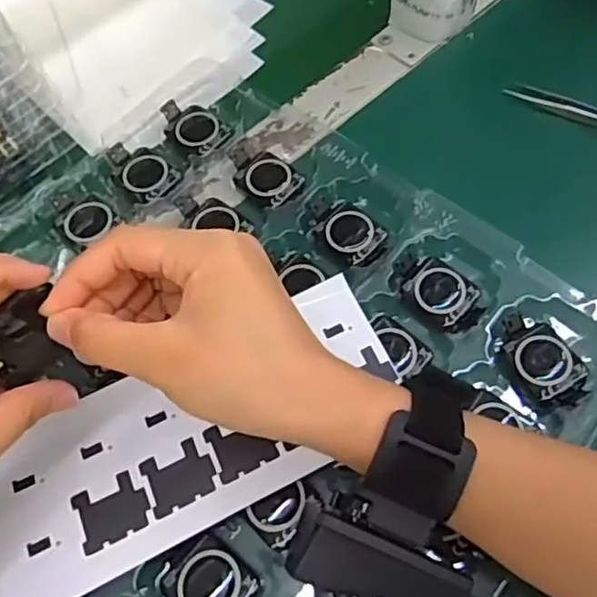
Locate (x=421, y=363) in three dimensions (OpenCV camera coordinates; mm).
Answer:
(65, 34, 340)

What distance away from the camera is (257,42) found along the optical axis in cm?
47.3

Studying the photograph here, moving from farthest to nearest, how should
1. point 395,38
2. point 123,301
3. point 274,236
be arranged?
1. point 395,38
2. point 274,236
3. point 123,301

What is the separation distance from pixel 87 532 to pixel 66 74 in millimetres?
327

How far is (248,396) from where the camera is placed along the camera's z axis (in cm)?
24.4

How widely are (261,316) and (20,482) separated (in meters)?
0.162

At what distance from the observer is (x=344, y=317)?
343 mm

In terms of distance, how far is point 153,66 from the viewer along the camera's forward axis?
0.473m

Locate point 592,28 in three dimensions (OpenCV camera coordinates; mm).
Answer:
(218, -200, 447)

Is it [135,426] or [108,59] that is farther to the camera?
[108,59]

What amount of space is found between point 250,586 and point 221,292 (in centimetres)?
14.7

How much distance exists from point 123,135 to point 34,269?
0.639ft

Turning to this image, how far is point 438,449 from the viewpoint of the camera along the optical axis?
0.240 m

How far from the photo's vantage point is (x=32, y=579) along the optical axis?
1.003ft

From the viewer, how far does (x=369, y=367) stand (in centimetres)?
33.0

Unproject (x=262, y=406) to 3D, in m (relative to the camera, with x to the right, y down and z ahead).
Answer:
(-0.013, 0.039, 0.245)

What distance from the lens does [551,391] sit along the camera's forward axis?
32.1cm

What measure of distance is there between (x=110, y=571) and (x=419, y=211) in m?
0.242

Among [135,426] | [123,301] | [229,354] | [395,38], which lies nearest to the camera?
[229,354]

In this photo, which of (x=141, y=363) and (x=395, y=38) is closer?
(x=141, y=363)

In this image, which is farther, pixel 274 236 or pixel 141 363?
pixel 274 236

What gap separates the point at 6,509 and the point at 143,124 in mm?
242

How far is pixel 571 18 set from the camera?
0.454 meters
